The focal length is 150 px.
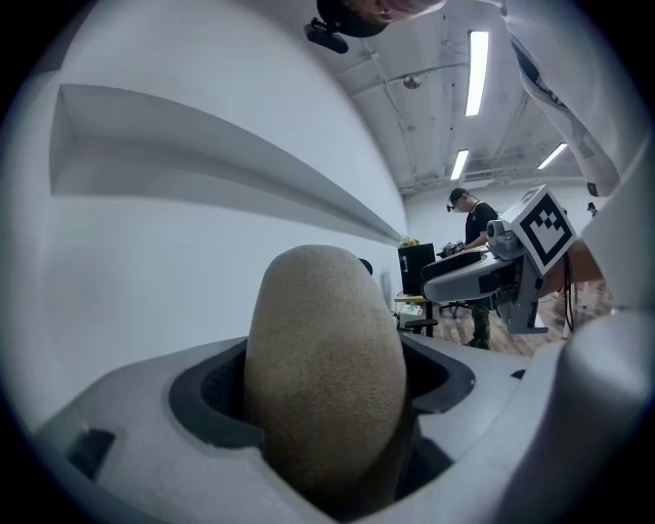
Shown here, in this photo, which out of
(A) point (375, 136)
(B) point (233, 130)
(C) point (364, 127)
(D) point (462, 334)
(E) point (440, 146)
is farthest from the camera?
(E) point (440, 146)

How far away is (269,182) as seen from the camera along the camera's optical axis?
52.8 cm

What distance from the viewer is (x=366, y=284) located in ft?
0.279

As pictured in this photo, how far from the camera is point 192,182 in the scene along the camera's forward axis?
0.305 m

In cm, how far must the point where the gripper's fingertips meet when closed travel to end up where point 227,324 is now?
39.0

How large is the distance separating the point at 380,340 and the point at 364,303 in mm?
19

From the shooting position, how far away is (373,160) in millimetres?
1551

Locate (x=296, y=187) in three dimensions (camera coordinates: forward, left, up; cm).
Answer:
(62.6, 13.7, 30.9)

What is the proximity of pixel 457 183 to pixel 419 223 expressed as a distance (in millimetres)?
1677

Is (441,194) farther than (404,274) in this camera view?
Yes

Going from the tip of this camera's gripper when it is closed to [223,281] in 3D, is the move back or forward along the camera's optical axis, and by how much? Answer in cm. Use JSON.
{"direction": "forward", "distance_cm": 25.7}

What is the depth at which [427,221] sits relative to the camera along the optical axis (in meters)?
3.861

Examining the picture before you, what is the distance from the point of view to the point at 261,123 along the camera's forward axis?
1.034 feet

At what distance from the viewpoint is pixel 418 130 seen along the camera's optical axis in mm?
2082

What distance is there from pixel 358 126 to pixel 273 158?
153.8 centimetres

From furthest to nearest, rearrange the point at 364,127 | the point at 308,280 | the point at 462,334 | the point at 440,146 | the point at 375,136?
1. the point at 440,146
2. the point at 375,136
3. the point at 364,127
4. the point at 462,334
5. the point at 308,280

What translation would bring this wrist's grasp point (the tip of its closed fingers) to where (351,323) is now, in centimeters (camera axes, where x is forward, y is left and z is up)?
(-4.5, -0.2, 2.5)

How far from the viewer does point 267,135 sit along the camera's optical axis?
33.2 cm

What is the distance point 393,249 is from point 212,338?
263.0 cm

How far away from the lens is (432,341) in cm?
7.3

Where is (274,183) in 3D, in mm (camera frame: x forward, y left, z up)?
(548, 207, 294)

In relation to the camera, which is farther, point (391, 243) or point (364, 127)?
point (391, 243)

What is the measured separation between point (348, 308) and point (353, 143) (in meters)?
1.332

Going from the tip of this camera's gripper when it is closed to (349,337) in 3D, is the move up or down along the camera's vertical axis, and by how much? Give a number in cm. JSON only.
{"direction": "up", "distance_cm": 2.0}

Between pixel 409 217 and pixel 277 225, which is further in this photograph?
pixel 409 217

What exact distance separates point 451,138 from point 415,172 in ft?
4.186

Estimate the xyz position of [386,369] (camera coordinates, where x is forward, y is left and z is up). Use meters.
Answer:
(0.058, -0.026, -0.050)
